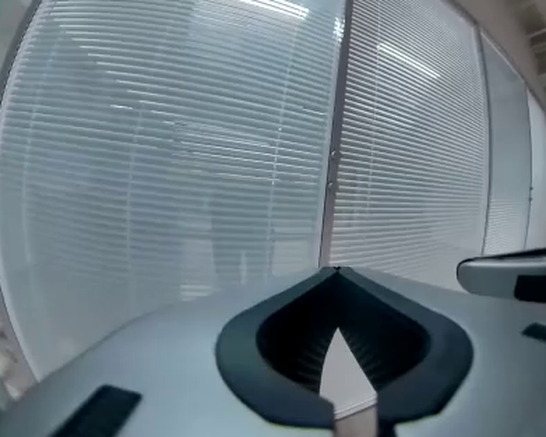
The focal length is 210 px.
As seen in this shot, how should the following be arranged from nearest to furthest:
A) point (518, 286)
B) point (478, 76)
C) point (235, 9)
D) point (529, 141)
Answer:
point (518, 286) → point (235, 9) → point (478, 76) → point (529, 141)

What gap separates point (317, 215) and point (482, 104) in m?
1.20

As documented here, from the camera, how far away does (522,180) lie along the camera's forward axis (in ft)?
2.87

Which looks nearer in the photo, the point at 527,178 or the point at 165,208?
the point at 165,208

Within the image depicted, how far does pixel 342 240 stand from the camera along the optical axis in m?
0.65

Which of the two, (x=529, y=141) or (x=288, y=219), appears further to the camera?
(x=529, y=141)

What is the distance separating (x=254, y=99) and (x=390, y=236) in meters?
0.64

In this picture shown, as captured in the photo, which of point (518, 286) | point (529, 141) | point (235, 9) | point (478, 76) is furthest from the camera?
point (529, 141)

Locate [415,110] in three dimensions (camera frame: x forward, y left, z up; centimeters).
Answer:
(62.0, -54.4, 41.2)

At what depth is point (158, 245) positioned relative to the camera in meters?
0.56

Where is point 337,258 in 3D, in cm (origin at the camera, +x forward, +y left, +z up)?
(66.1, -19.9, -13.5)

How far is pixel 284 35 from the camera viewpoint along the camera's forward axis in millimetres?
498

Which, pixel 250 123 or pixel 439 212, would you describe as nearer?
pixel 250 123

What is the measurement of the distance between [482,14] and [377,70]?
4.784 feet

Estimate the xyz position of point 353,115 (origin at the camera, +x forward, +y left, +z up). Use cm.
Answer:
(58.5, -25.1, 33.1)

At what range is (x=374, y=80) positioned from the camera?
572mm

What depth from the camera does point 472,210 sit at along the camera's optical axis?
0.77m

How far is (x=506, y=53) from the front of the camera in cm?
65.4

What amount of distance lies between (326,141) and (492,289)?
0.57m

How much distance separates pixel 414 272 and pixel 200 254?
0.78m

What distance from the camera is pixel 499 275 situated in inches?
3.18

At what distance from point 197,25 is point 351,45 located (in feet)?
1.66

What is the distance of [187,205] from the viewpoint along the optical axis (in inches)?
21.80
